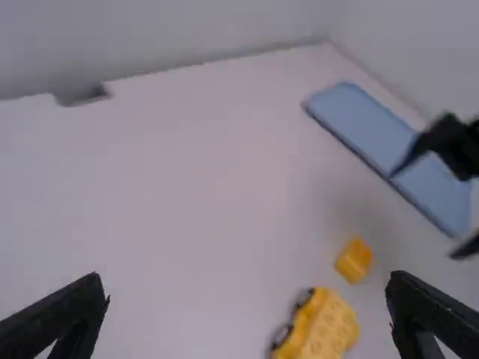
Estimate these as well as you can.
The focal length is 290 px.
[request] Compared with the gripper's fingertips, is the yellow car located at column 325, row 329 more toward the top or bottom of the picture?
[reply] Bottom
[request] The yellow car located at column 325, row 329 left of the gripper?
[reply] No
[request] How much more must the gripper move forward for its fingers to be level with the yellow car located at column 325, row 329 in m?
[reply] 0.102
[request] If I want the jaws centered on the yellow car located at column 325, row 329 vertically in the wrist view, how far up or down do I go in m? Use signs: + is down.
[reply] 0.155
